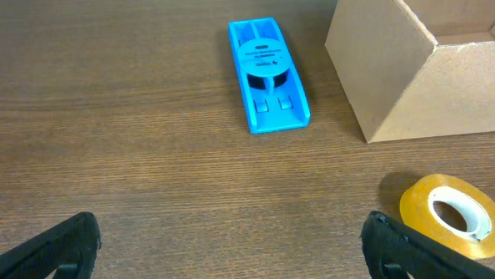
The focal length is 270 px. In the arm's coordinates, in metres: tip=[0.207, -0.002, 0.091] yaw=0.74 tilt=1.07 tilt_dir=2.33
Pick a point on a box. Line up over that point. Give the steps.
Box: pixel (413, 44)
Spot straight below the gripper: (238, 269)
Offset right in the picture ≈ 0.110 m
Offset up in the picture ≈ 0.110 m
Picture right, in the arm's axes = (cos(yaw), sin(yaw)) = (cos(0.74), sin(0.74)) = (0.738, 0.674)
Picture up, in the arm's axes = (-sin(yaw), cos(yaw)) = (-0.674, 0.738)
Move = offset right × picture right + offset up × picture up = 0.110 × (0.738, 0.674) + 0.110 × (-0.674, 0.738) = (0.007, 0.155) m
New position = tip + move = (0.207, -0.002) + (0.007, 0.155) = (0.214, 0.153) m
Length of the move = √(0.007² + 0.155²) = 0.155 m
Lined up already (within 0.02 m)? 0.155 ≥ 0.02, so no
